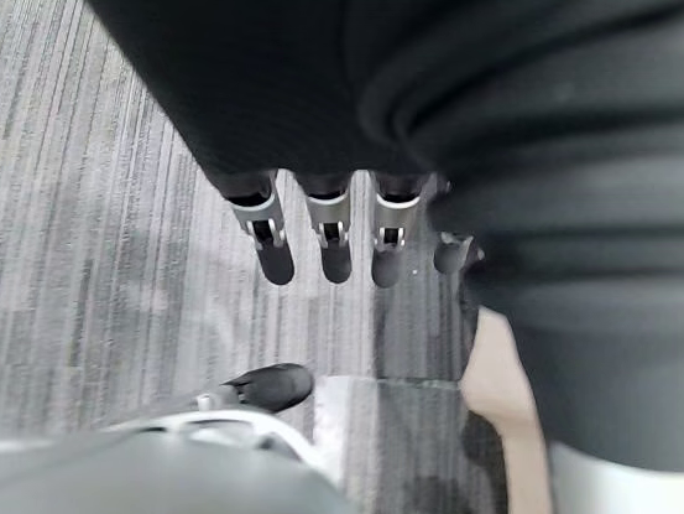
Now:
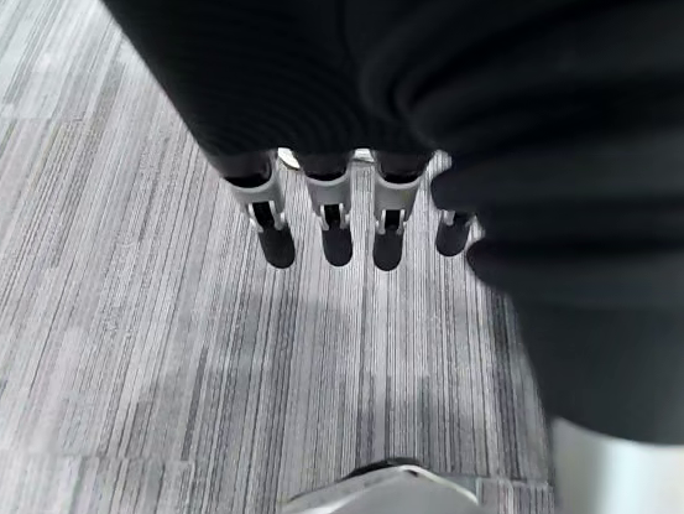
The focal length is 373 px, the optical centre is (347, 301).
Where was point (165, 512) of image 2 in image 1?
[56, 412]
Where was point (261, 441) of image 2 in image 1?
[155, 349]
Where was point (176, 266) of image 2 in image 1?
[53, 169]
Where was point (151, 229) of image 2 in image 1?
[20, 123]
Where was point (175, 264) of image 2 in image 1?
[51, 166]
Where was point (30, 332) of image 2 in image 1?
out of view
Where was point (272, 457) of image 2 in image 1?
[167, 364]
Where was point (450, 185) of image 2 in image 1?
on the gripper
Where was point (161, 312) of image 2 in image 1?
[37, 218]
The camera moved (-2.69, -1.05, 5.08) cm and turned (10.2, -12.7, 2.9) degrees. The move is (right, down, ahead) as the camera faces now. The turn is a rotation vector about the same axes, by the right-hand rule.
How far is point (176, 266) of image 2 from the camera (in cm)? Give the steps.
Same point in image 1: (53, 169)
Lens distortion: small
With the camera's turn undone = (53, 169) rotated by (-10.2, 12.7, -2.9) degrees = (173, 263)
Parallax in x = 173 - 176 = -3 px, too small to triangulate
Depth ≈ 55.1 cm
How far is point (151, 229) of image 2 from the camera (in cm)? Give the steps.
Same point in image 1: (20, 123)
Lens distortion: small
With the camera's turn undone = (20, 123) rotated by (-10.2, 12.7, -2.9) degrees = (152, 229)
Parallax in x = 152 - 151 = 1 px, too small to triangulate
Depth ≈ 57.2 cm
